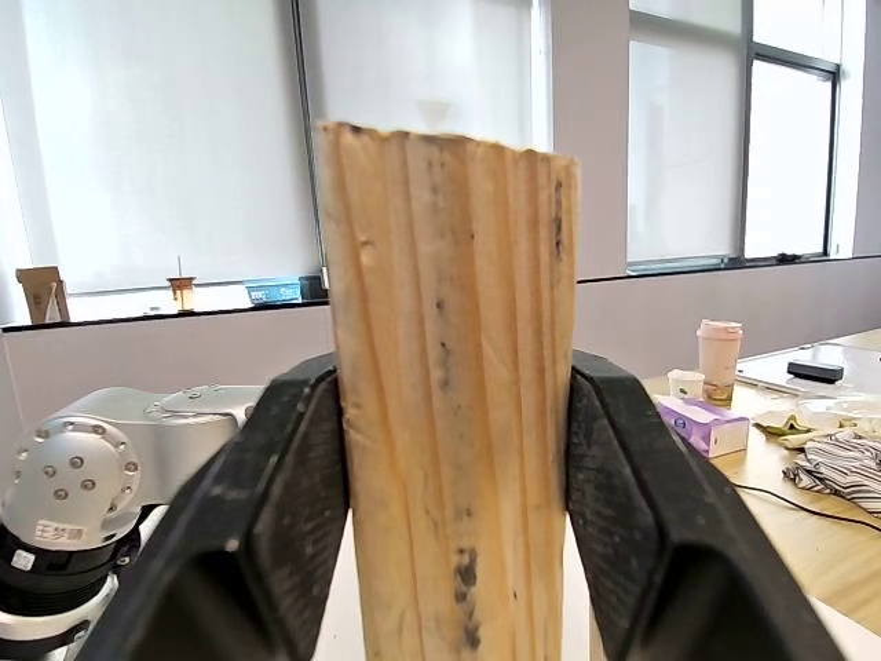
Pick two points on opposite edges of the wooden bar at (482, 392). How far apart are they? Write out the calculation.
Real size ≈ 4.1 cm
Opposite edges: (342, 392), (567, 392)
Size in pixels = 567 - 342 = 225 px
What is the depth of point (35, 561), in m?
0.210
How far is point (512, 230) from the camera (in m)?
0.071
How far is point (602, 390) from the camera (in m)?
0.070
